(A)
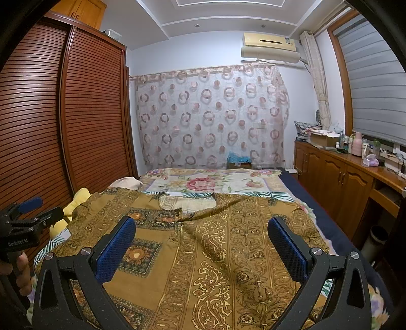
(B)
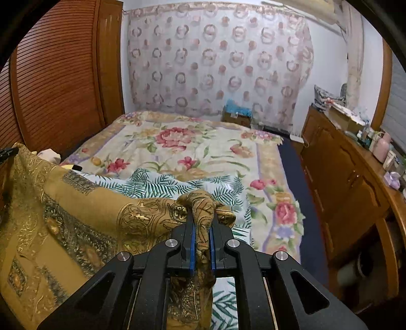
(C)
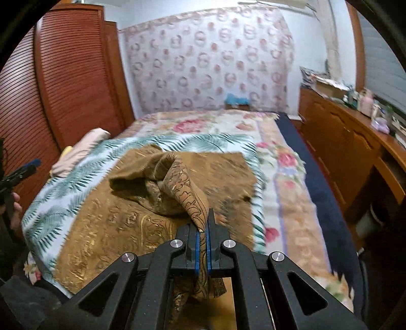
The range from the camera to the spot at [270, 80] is 1.6 meters.
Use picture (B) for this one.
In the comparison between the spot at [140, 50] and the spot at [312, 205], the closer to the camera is the spot at [312, 205].
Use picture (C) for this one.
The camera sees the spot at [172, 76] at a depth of 1.8 meters.
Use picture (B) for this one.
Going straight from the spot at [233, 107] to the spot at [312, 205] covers 1.4 meters.
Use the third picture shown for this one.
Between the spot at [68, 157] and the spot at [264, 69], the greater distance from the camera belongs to the spot at [264, 69].
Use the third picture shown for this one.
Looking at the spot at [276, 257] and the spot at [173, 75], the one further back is the spot at [173, 75].
